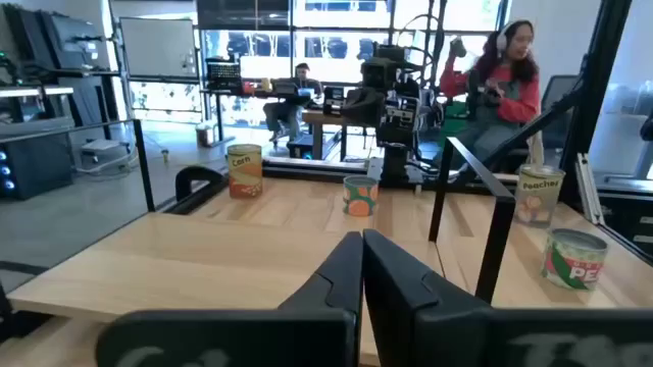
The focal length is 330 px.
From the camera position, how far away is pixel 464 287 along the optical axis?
1.323 ft

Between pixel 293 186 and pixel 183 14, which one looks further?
pixel 183 14

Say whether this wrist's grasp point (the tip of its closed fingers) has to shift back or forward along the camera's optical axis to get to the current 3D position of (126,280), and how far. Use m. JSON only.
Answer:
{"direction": "forward", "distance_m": 0.212}

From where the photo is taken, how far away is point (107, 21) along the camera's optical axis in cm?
396.5

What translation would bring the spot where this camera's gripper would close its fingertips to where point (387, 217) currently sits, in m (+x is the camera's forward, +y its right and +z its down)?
(0.488, 0.094, 0.036)

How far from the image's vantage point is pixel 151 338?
0.119ft

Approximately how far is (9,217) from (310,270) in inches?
120.40

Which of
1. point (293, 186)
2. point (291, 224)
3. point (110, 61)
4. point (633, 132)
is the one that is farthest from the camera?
point (110, 61)

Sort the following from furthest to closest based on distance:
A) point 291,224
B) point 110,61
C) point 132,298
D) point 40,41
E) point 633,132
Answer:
point 110,61 > point 40,41 > point 633,132 > point 291,224 > point 132,298

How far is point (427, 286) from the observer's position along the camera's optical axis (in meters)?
0.067

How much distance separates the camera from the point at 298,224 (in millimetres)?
556

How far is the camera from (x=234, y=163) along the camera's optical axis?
642mm

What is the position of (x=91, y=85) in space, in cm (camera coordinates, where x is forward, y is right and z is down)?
(362.9, -264.8, -113.3)

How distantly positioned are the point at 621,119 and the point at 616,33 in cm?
337.7

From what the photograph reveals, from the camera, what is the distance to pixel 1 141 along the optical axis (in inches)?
99.16

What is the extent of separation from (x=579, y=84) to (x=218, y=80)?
3757mm

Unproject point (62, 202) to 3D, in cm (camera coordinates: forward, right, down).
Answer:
(265.5, -217.0, 12.4)

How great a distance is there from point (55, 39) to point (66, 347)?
4480 millimetres

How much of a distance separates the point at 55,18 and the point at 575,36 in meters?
5.575

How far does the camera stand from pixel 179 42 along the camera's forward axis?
3.837 metres

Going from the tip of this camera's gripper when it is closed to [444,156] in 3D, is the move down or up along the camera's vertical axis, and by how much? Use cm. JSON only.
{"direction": "up", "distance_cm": 5.5}

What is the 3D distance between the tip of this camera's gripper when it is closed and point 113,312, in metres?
0.272

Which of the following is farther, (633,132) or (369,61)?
(633,132)

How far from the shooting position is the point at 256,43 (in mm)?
3897

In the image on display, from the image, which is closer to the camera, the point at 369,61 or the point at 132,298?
the point at 132,298

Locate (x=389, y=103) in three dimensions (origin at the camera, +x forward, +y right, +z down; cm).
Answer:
(57.8, 10.4, -14.6)

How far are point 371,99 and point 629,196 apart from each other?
1.955 feet
